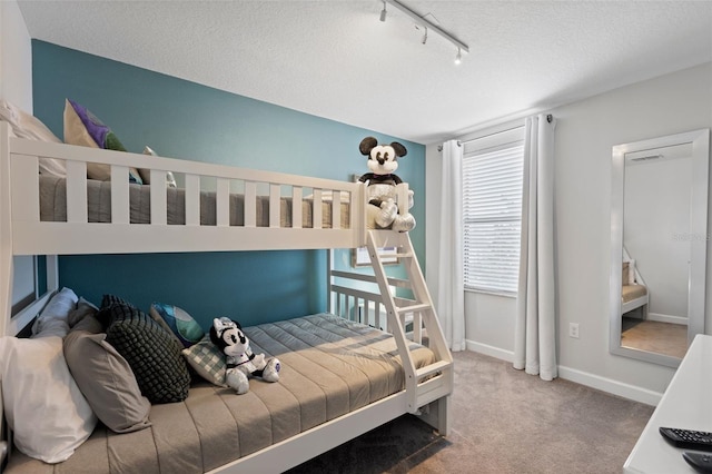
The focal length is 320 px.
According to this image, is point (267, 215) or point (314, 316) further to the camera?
point (314, 316)

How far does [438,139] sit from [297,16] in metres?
2.41

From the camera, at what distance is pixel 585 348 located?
2.66 meters

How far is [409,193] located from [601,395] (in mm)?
2155

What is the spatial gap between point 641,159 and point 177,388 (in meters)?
3.24

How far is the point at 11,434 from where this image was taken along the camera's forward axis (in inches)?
40.4

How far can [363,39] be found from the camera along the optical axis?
1.86m

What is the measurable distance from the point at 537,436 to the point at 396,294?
1942mm

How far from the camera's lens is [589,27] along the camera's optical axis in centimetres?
173

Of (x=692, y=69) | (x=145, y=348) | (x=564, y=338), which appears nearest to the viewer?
(x=145, y=348)

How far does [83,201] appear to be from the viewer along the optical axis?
115 cm

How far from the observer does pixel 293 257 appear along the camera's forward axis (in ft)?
9.33

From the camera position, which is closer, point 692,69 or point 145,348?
point 145,348

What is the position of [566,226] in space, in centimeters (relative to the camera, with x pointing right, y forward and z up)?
(180, 276, 9)

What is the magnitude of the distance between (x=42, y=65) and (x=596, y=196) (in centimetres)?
390

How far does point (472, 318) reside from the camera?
11.5ft

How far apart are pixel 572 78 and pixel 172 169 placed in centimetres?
264

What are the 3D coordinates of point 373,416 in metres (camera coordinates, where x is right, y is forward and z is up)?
(0.09, 1.61, -0.89)

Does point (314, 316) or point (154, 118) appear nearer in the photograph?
point (154, 118)

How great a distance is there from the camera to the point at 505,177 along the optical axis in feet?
10.5

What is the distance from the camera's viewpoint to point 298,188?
65.0 inches

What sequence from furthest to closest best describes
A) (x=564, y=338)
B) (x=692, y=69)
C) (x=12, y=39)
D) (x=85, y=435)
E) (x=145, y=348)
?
(x=564, y=338) > (x=692, y=69) > (x=12, y=39) > (x=145, y=348) > (x=85, y=435)

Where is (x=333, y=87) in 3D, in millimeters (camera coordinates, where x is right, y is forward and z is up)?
(-173, 2443, 1132)
